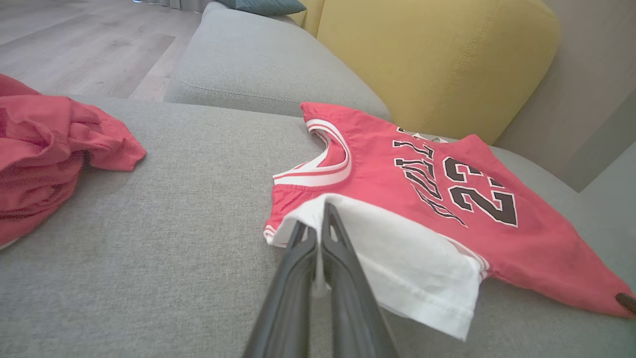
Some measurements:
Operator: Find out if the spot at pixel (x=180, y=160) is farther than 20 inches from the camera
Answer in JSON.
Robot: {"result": false}
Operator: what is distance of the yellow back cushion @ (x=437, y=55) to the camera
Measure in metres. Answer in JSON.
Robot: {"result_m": 0.579}
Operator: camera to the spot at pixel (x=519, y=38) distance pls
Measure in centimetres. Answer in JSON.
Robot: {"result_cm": 51.0}
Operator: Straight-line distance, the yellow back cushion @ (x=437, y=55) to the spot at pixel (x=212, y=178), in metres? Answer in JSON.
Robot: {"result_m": 0.613}
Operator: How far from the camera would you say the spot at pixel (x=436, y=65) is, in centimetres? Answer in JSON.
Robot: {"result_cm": 58.2}
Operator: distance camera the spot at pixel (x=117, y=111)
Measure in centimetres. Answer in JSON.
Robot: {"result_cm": 28.0}
